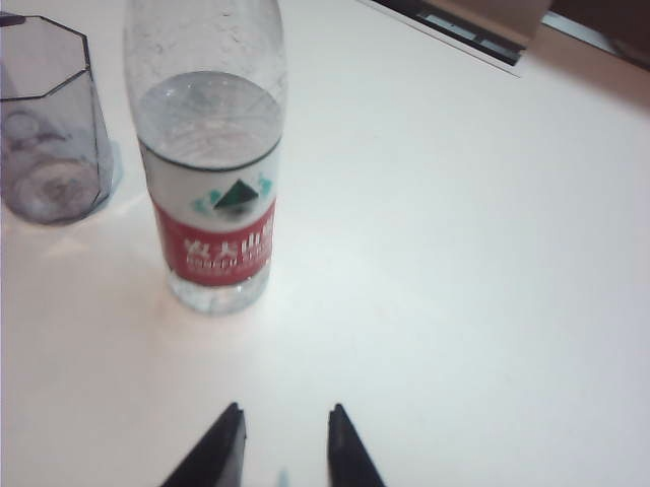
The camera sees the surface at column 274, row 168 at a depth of 0.213 m.
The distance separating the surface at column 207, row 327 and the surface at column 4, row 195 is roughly 0.149 m.
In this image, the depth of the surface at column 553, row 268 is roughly 0.357 m.
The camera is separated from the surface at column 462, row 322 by 0.313 m.
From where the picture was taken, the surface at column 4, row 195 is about 0.284 m away.
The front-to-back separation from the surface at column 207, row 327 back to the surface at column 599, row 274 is 0.084 m.
